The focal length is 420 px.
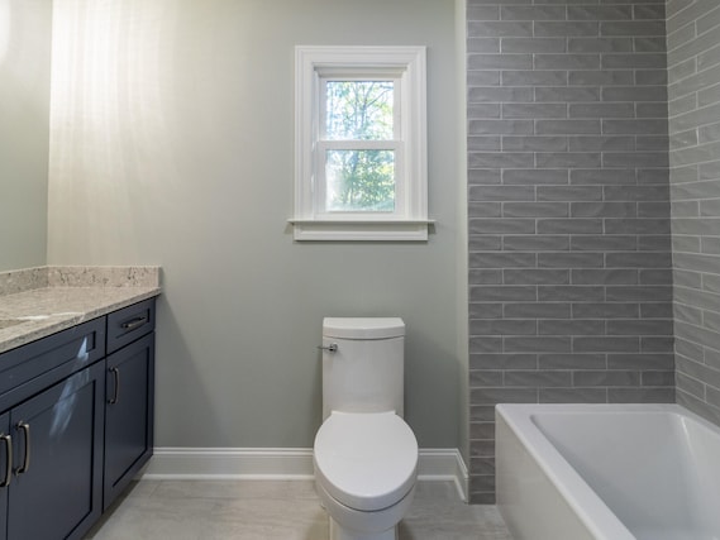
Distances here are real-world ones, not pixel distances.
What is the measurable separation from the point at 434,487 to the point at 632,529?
775 mm

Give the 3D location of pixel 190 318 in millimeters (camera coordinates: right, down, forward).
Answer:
(-837, 237, 2036)

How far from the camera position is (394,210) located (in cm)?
211

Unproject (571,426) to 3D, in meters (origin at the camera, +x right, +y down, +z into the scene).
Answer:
(0.86, 0.64, 1.72)

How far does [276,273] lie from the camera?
2046 millimetres

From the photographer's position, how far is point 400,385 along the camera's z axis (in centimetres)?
181

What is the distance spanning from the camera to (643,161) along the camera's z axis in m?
1.84

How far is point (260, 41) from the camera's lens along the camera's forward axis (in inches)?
80.1

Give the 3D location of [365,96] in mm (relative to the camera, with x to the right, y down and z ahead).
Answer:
(24, -881, 2116)

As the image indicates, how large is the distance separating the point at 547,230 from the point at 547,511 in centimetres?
110

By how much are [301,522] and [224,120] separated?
185 cm

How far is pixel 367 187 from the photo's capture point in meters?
2.11

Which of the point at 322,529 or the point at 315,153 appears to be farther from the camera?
the point at 315,153

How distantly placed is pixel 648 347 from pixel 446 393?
2.98 ft

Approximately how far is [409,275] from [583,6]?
1.41 meters

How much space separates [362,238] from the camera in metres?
2.04

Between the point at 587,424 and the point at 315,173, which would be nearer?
the point at 587,424

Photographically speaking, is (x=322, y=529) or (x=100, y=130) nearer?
(x=322, y=529)

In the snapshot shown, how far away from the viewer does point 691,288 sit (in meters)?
1.74

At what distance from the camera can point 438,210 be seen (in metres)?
2.05

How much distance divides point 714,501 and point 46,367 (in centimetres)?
226
